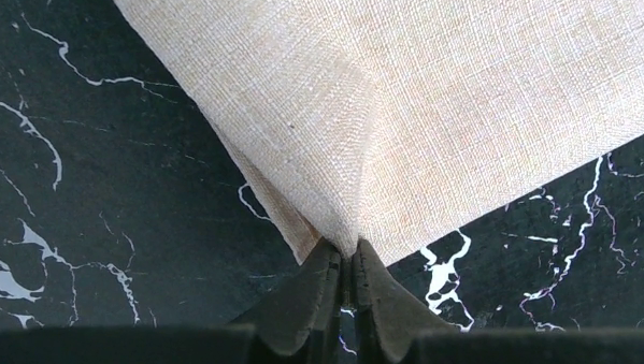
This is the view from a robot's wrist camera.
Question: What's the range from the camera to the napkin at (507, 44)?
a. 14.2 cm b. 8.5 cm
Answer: a

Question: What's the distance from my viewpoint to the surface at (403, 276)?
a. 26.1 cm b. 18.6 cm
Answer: b

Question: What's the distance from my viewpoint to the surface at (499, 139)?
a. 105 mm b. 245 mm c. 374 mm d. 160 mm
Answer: d

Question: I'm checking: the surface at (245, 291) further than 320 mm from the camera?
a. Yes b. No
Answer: b

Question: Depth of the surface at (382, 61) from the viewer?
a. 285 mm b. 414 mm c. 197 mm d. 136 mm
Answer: d

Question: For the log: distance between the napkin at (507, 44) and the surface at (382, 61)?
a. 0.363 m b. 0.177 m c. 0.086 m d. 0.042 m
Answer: d

